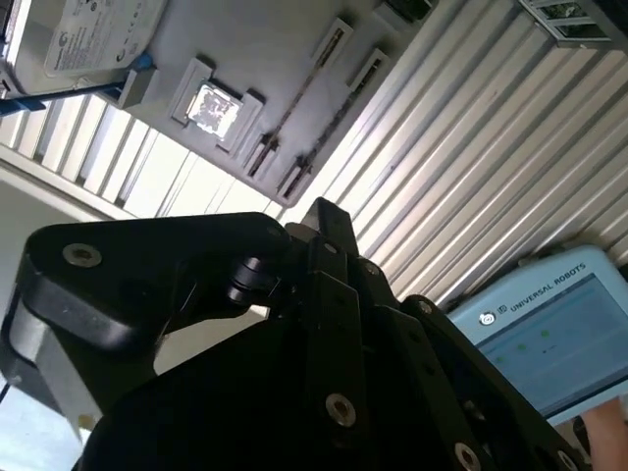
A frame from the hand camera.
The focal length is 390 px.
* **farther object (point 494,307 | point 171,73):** point 494,307
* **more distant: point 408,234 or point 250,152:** point 408,234
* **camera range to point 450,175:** 0.362 m
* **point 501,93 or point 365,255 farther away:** point 365,255
